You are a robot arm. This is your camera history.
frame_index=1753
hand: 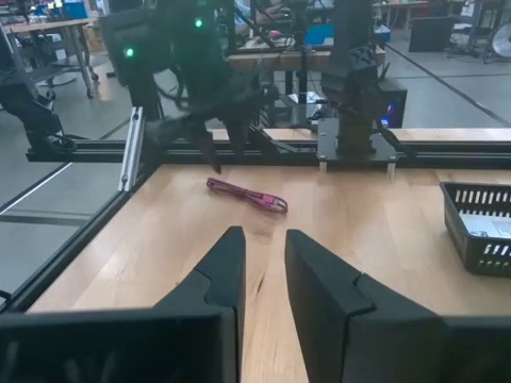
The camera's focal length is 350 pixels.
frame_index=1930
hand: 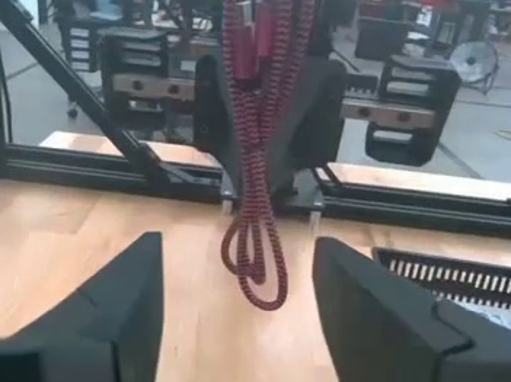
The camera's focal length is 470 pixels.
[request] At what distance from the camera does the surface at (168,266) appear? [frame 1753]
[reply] approximately 387 millimetres
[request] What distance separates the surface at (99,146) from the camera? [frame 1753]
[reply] approximately 685 millimetres
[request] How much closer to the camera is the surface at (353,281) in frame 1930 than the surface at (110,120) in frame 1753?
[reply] 3252 millimetres
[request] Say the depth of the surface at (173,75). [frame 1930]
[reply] approximately 258 millimetres
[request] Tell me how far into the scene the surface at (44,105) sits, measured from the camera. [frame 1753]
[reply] approximately 639 millimetres
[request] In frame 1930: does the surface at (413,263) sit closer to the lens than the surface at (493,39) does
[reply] yes
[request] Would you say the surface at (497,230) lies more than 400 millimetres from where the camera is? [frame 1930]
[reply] yes
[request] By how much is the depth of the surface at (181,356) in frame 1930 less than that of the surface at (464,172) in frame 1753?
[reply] 193 millimetres
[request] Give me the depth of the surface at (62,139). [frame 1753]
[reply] approximately 682 millimetres
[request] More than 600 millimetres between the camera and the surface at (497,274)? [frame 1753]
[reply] no
